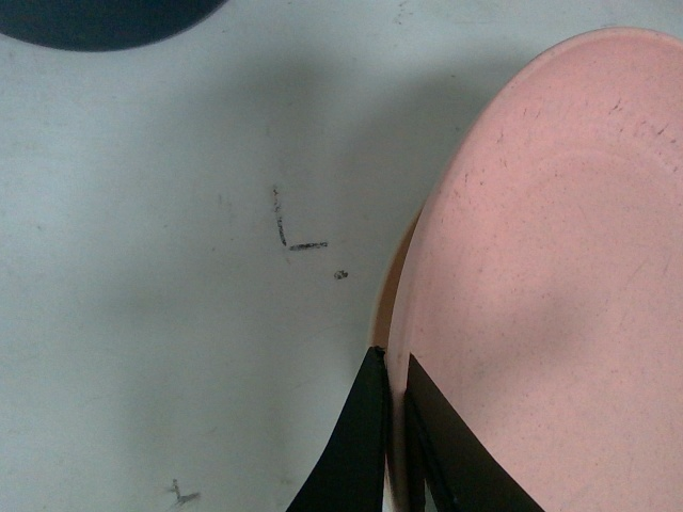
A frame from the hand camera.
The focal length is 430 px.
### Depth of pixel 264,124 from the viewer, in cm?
Approximately 19.6cm

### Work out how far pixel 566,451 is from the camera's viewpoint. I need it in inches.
Approximately 5.6in

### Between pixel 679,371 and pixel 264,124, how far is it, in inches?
Approximately 8.0in

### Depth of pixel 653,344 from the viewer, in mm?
Approximately 163mm

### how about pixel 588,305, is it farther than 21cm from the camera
No

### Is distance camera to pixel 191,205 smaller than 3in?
No

